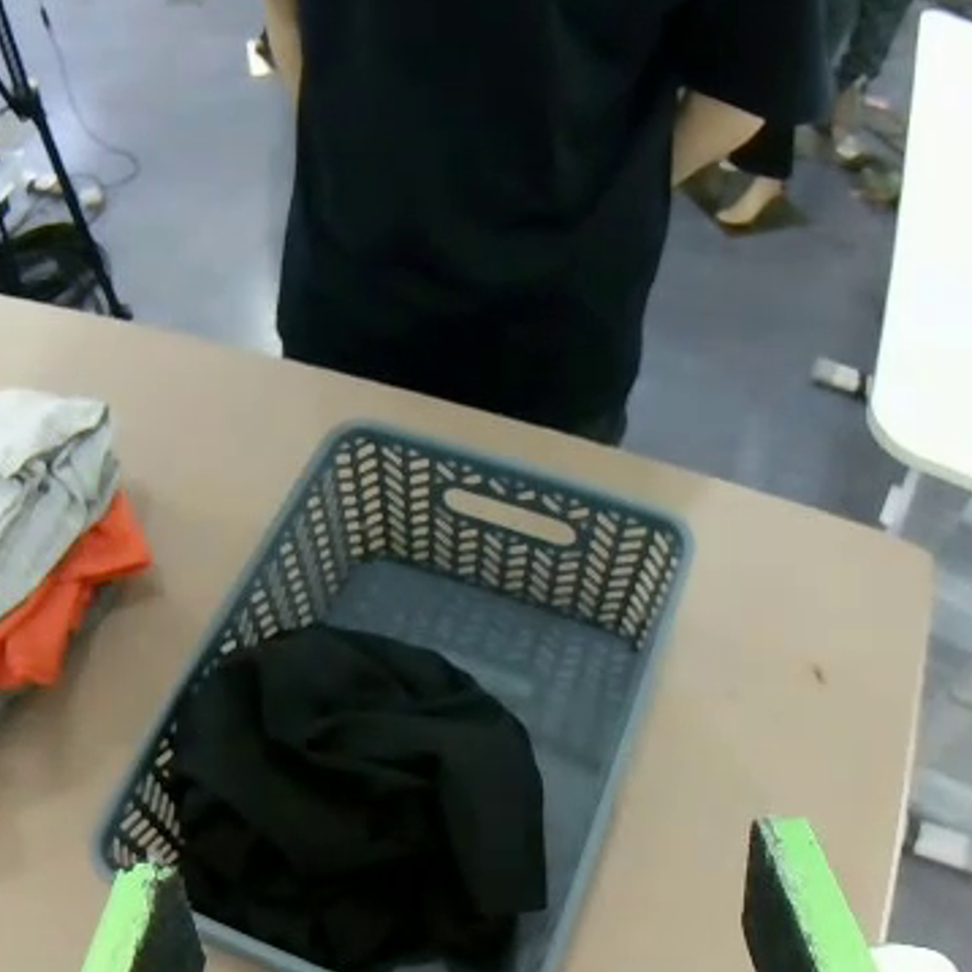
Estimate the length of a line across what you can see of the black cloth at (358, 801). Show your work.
Real size ≈ 17.9 cm
Edges: (178, 808), (542, 794)
Size in pixels = √((542 - 178)² + (808 - 794)²) = 364 px
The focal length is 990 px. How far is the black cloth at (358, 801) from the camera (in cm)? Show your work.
Depth = focal length × real size / size in pixels = 990 × 17.9 / 364 = 48.7 cm
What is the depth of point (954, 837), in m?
1.580
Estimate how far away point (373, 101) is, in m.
0.623
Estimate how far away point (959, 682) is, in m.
1.204
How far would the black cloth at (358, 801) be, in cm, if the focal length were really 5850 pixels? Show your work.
Depth = focal length × real size / size in pixels = 5850 × 17.9 / 364 = 287.7 cm
